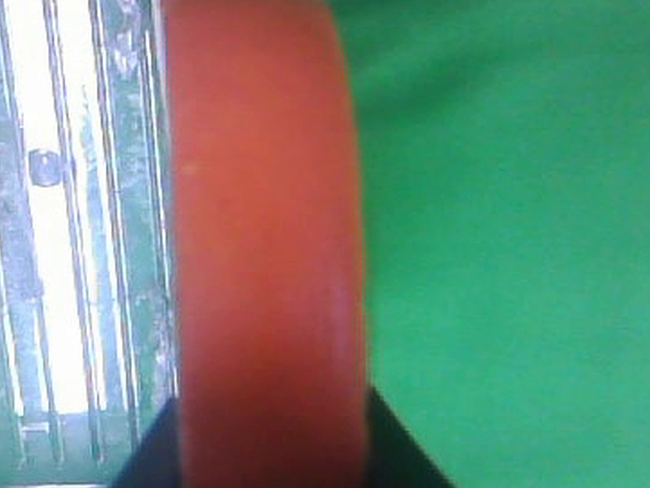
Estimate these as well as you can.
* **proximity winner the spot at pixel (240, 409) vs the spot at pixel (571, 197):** spot at pixel (240, 409)
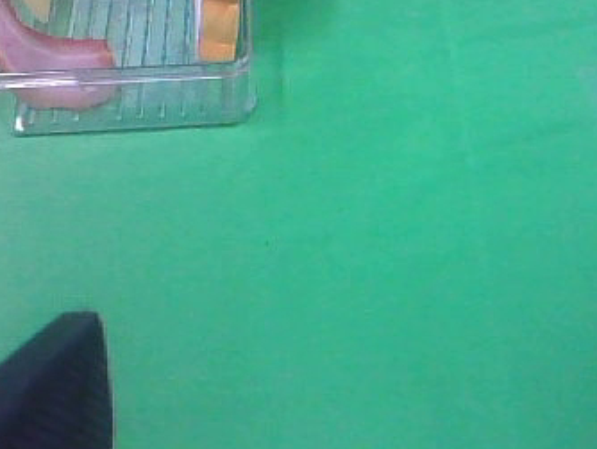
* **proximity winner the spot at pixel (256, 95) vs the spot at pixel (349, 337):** spot at pixel (349, 337)
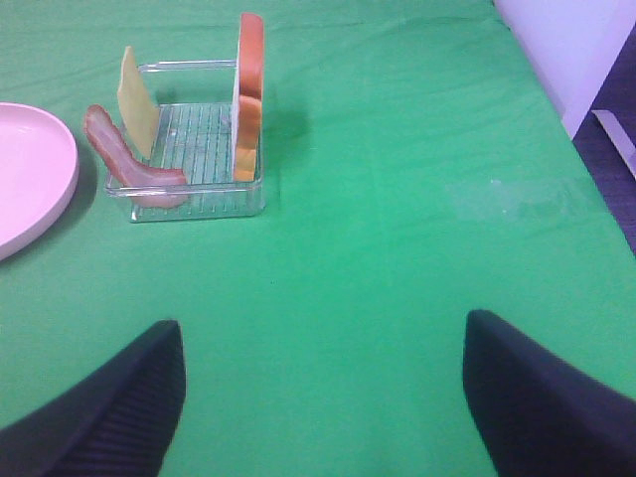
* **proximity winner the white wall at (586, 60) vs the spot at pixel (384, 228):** spot at pixel (384, 228)
